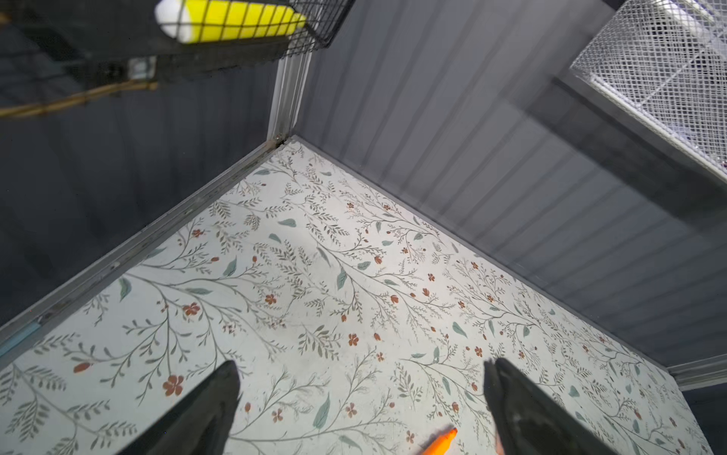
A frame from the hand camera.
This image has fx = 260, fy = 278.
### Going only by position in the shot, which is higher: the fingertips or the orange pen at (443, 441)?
The fingertips

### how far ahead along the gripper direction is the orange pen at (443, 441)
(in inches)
4.4 inches

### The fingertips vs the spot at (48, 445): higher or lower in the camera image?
Higher

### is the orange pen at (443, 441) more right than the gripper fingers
Yes

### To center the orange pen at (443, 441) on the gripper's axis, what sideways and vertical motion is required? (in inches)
Right 4.0 inches, down 11.2 inches

